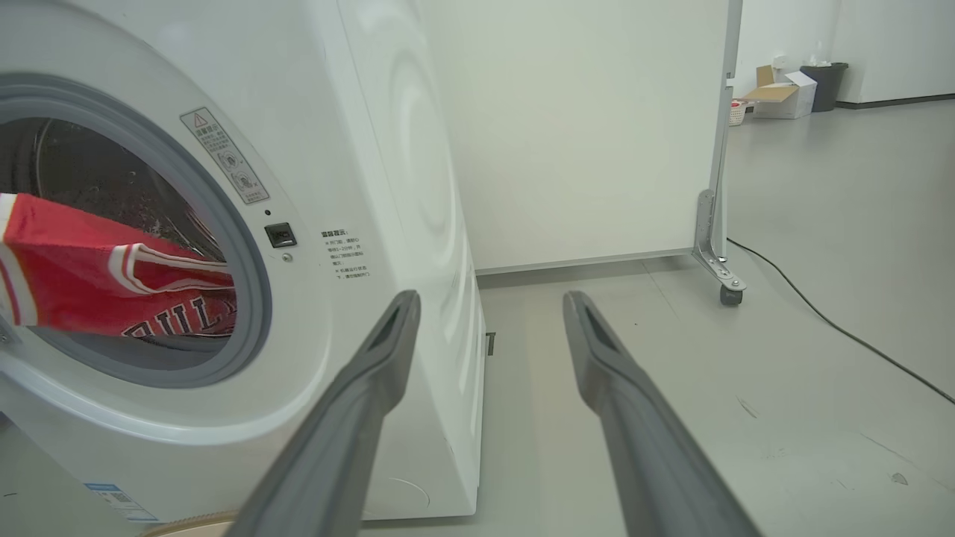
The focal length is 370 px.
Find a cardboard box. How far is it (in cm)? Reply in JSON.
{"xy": [784, 99], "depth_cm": 240.8}
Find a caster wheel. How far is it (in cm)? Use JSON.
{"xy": [731, 297], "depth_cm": 79.6}
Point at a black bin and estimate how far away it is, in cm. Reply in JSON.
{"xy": [827, 75], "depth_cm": 239.4}
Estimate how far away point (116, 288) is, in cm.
31.5
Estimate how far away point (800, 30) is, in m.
2.435
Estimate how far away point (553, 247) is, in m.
0.943
